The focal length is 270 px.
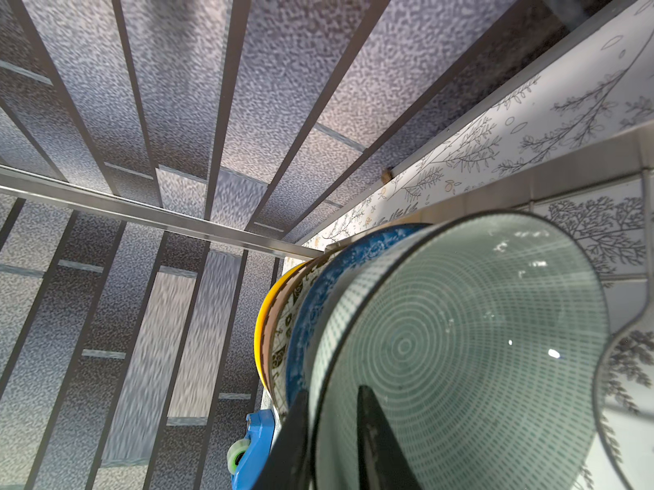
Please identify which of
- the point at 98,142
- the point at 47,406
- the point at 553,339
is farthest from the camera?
the point at 47,406

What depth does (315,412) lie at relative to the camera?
0.074 m

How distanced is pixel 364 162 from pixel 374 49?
0.150 metres

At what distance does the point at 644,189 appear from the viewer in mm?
128

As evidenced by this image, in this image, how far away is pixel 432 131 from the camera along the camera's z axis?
0.307 meters

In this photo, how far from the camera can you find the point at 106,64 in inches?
11.76

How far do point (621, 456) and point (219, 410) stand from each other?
2.226 ft

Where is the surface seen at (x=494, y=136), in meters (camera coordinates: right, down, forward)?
(0.131, -0.079, 0.213)

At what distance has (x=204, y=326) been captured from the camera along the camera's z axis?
0.645 m

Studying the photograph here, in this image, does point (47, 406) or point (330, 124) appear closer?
point (330, 124)

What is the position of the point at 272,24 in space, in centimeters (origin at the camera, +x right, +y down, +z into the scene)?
(-4.6, -17.4, 23.4)

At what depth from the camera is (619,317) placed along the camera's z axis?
0.126 m

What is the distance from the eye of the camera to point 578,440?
0.318ft

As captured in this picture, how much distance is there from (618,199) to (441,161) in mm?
141

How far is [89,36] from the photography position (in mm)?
272

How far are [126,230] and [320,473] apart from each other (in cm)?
71.1

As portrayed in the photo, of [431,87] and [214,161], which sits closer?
[431,87]
